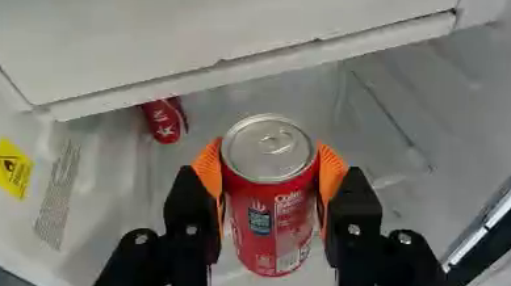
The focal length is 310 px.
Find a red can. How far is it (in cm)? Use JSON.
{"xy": [268, 156], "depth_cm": 15.8}
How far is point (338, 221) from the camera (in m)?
0.131
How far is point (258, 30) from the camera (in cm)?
21.8
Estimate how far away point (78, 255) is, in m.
0.241
